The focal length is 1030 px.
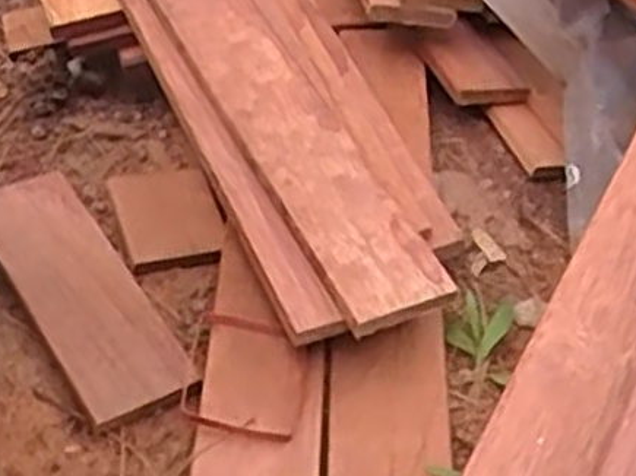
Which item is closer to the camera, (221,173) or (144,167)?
(221,173)

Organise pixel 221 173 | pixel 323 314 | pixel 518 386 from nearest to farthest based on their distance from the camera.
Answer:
1. pixel 518 386
2. pixel 323 314
3. pixel 221 173

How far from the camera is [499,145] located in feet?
2.47

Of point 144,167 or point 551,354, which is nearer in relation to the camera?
point 551,354

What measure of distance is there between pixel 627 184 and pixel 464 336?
0.14 m

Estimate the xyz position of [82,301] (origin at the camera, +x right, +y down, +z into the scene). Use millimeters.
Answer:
(-137, 37, 598)

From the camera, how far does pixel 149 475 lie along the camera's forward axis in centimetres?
54.2

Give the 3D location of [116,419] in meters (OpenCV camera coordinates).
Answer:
(-0.109, 0.098, 0.555)

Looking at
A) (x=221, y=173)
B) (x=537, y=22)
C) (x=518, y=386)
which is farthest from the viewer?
(x=537, y=22)

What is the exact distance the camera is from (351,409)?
56.2 cm

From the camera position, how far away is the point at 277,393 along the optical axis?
564 millimetres

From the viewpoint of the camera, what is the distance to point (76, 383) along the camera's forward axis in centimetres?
56.0

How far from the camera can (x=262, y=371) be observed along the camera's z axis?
57.5cm

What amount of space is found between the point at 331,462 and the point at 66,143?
0.31 metres

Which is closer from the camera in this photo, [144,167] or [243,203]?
[243,203]

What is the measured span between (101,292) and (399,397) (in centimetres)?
18.5

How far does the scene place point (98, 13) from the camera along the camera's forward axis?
2.310ft

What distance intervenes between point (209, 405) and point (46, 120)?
0.27 meters

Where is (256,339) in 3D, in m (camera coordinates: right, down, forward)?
(-0.035, 0.058, 0.590)

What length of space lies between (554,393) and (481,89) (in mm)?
320

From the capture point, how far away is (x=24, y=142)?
706 millimetres

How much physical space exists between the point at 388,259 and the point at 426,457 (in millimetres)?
109

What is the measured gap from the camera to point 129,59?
705mm
